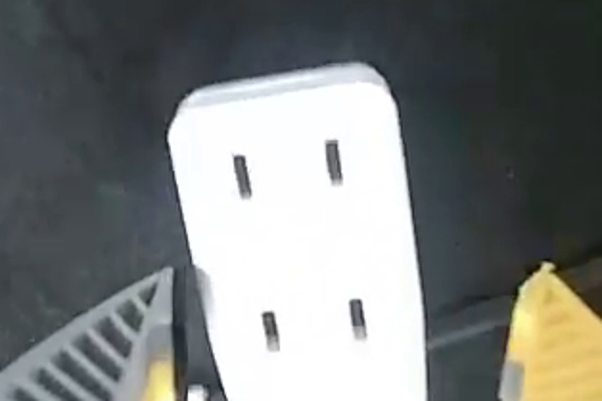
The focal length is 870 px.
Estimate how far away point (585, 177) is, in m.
0.130
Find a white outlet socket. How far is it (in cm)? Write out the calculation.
Pixel: (298, 259)
Edges: (199, 288), (416, 250)
Size in the image = √((416 - 199)² + (288 - 250)²) = 220 px
Actual size ≈ 2.9 cm
Depth = focal length · actual size / size in the image = 870 · 2.9 / 220 = 11.5 cm
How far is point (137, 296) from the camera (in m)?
0.115
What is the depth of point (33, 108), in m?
0.133
